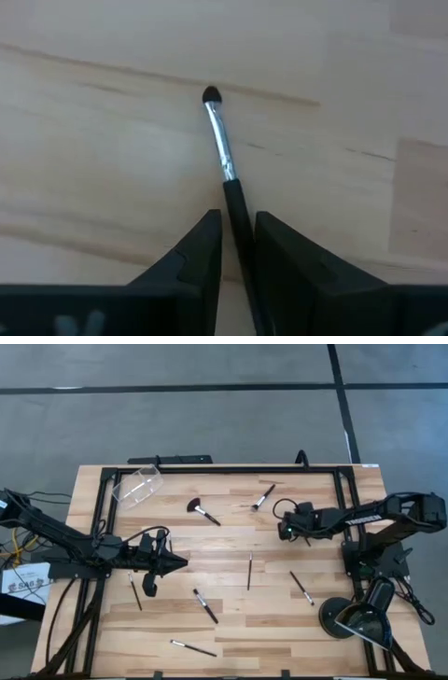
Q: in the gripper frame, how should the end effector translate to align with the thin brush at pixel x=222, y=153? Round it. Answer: left by 1 centimetre; up by 2 centimetres
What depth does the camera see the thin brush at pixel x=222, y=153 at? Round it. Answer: 11 centimetres
